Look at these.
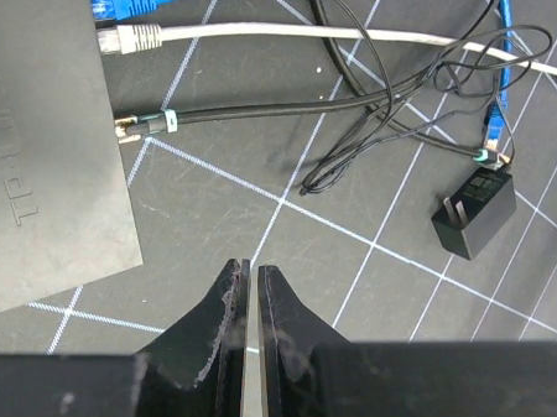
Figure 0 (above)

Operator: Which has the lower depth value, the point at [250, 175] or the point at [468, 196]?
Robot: Going with the point at [250, 175].
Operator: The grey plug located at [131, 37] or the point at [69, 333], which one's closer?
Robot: I'd say the grey plug located at [131, 37].
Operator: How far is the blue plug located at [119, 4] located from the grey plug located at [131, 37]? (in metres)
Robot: That's roughly 0.016 m.
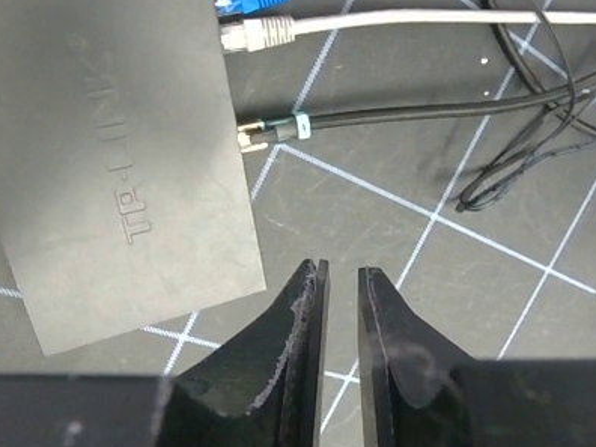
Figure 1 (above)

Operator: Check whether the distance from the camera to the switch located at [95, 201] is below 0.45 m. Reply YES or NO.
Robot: YES
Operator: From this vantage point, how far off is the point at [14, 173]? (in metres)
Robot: Close to 0.231 m.
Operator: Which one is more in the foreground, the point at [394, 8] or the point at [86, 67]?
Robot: Going with the point at [86, 67].
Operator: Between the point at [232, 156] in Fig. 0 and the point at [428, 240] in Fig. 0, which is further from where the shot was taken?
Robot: The point at [428, 240] in Fig. 0 is the farther one.
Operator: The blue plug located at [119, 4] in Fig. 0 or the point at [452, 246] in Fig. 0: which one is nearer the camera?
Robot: Going with the blue plug located at [119, 4] in Fig. 0.
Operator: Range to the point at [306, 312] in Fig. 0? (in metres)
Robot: 0.101 m from the camera.
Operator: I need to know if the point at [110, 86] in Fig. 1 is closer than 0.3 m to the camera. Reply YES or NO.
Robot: YES
